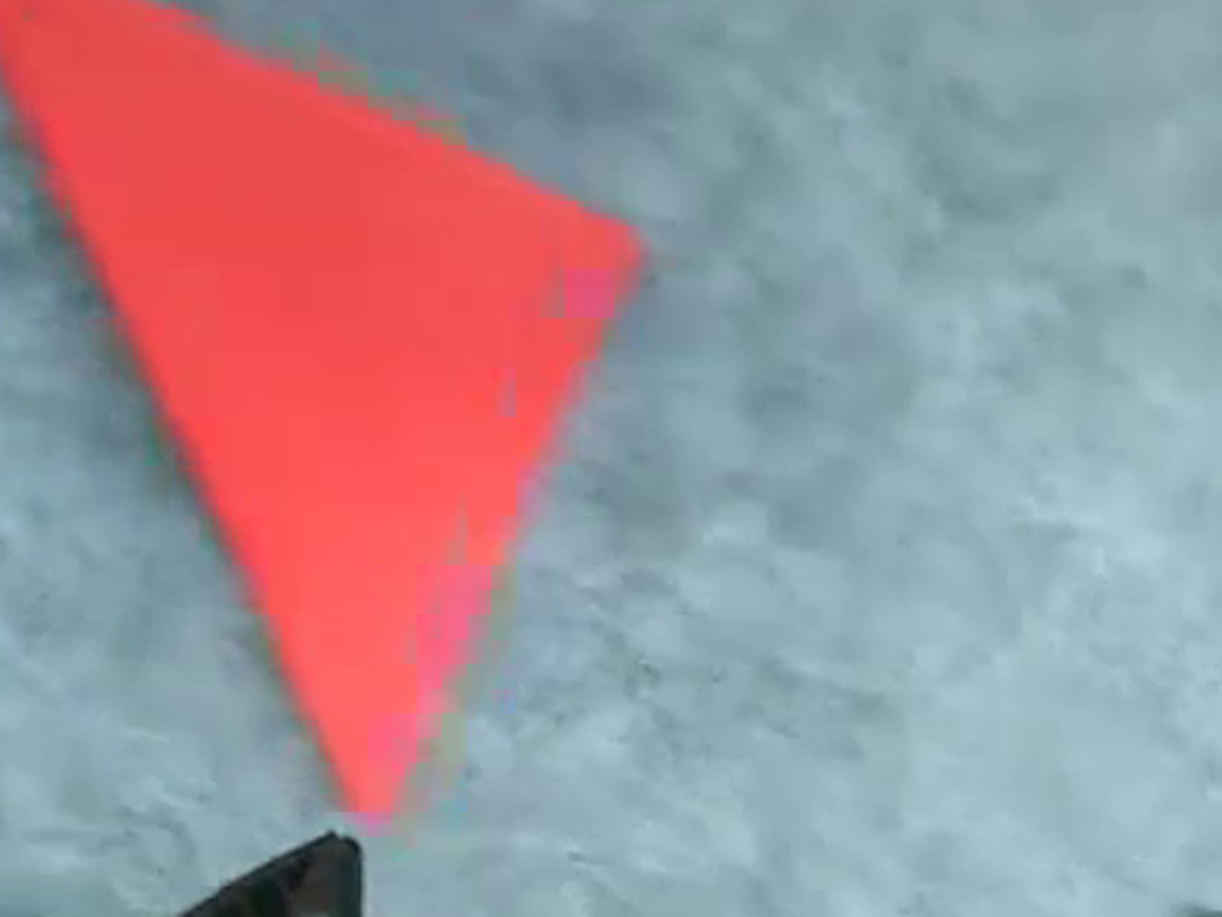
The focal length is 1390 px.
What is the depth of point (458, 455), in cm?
14.9
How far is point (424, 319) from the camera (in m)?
0.14
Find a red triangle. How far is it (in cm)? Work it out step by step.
Pixel: (310, 307)
Edge pixels: (146, 375), (541, 185)
Size in the image = √((541 - 146)² + (375 - 185)²) = 438 px
Physical size ≈ 4.5 cm
Depth = focal length · physical size / size in the image = 1390 · 4.5 / 438 = 14.3 cm
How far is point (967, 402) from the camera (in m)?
0.15
